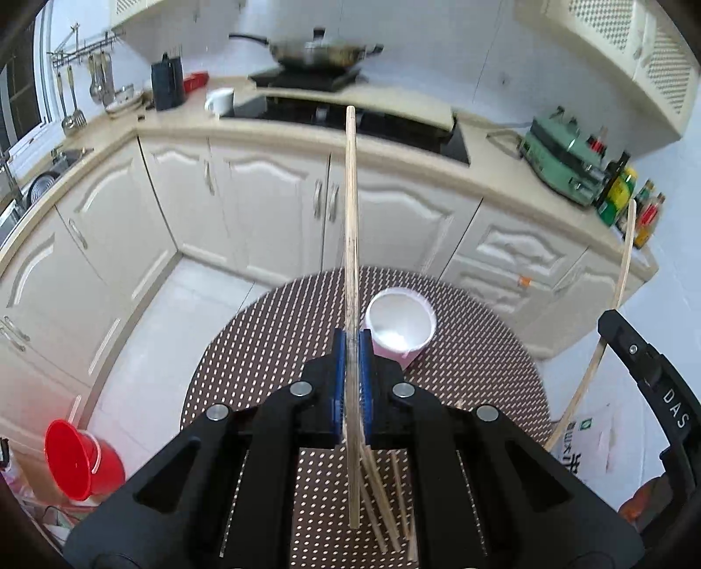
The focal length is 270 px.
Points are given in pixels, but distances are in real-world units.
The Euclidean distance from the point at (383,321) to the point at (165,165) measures 0.98 m.
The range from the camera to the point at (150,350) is 0.93 m.
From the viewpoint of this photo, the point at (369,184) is 0.68 m away.
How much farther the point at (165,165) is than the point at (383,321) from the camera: 0.46 m.
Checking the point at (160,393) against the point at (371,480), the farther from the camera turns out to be the point at (160,393).
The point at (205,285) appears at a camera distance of 1.19 m.
